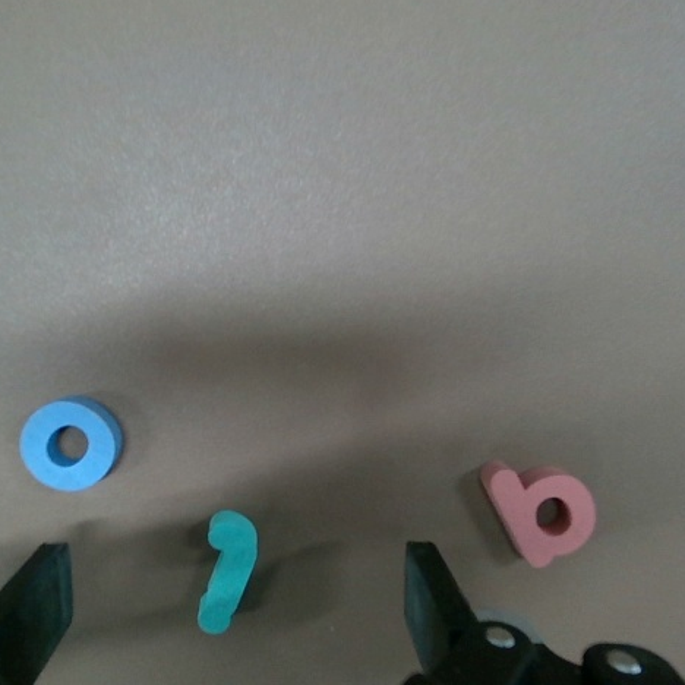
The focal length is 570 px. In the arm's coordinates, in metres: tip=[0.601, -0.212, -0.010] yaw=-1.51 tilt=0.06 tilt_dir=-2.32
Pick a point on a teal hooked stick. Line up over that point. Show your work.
Teal hooked stick: pixel (227, 570)
Where the gripper would land: (239, 554)
Offset right in the image: about -0.003 m
Offset up in the image: about -0.001 m
Image right, in the arm's axes = (cos(yaw), sin(yaw)) = (cos(-1.51), sin(-1.51)) = (0.061, -0.998)
Image up, in the arm's axes = (-sin(yaw), cos(yaw)) = (0.998, 0.061)
Move = offset right * image right + offset up * image up = -0.003 * (0.061, -0.998) + (-0.001) * (0.998, 0.061) = (-0.001, 0.003) m
Goal = tip + move = (0.601, -0.212) + (-0.001, 0.003) = (0.600, -0.209) m
Length of the move = sqrt((-0.001)^2 + 0.003^2) = 0.003 m
Already lined up (within 0.02 m)? 0.003 < 0.02, so yes
